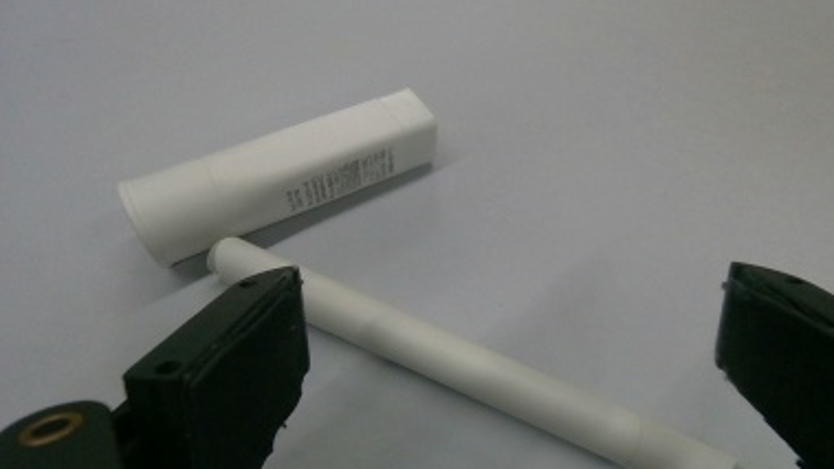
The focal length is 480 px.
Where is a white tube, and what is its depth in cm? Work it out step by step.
Position in the image: (282, 177)
Edge pixels: (135, 227), (436, 128)
Span in pixels = √((436 − 135)² + (227 − 128)²) = 317 px
True span ≈ 8.8 cm
Distance from the camera = focal length × true span / span in pixels = 480 × 8.8 / 317 = 13.3 cm
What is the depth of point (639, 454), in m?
0.110
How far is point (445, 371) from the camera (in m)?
0.119
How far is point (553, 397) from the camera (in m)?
0.115
